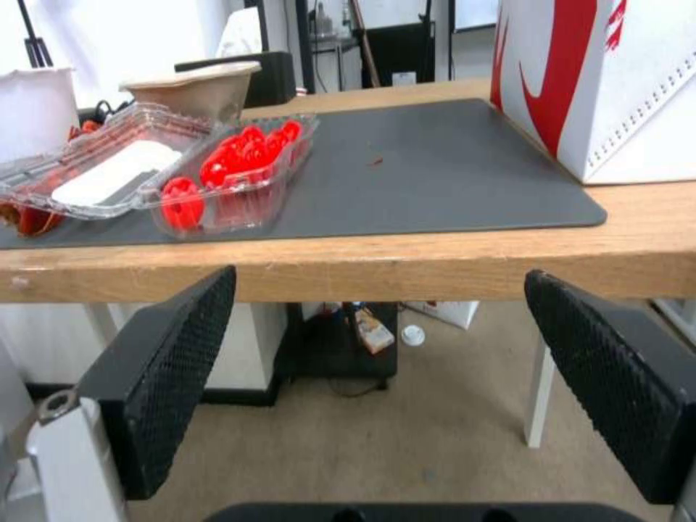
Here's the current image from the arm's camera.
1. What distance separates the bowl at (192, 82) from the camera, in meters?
~0.473 meters.
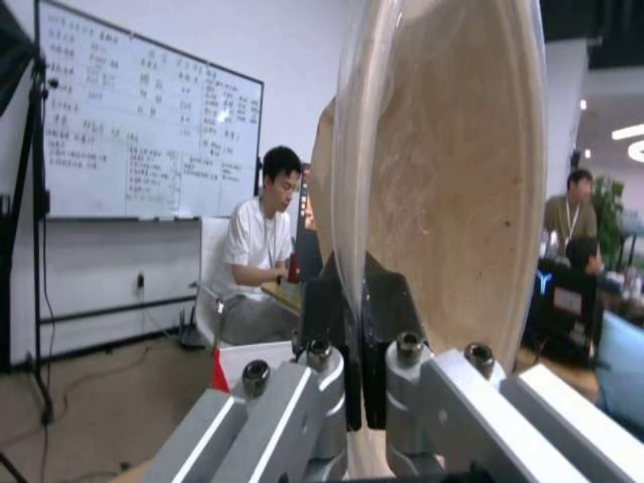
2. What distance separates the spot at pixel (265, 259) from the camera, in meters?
~1.755 meters.
